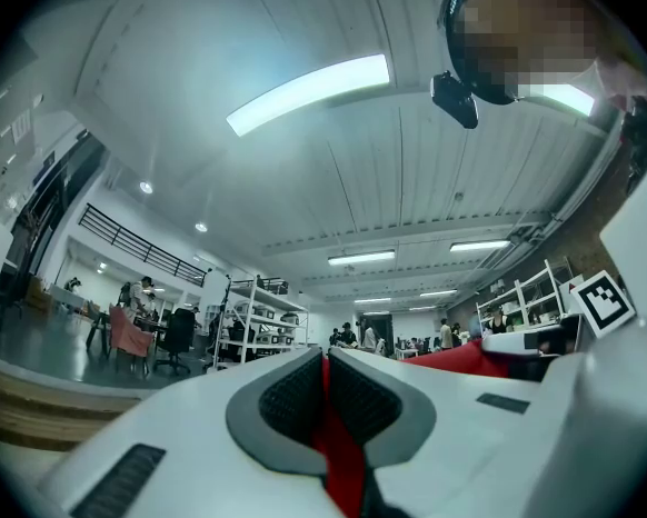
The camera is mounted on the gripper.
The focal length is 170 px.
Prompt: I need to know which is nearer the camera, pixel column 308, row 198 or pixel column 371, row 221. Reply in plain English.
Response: Pixel column 308, row 198 is nearer.

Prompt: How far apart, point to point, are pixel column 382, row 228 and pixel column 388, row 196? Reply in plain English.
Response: Just about 0.68 m.

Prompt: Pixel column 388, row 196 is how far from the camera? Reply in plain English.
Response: 2.12 m or so.

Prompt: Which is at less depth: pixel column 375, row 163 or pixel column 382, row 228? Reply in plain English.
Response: Pixel column 375, row 163 is closer to the camera.

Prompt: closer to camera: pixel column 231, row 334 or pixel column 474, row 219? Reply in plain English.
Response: Pixel column 474, row 219 is nearer.

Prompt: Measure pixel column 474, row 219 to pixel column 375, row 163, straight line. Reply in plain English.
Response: Roughly 2.05 m in a straight line.

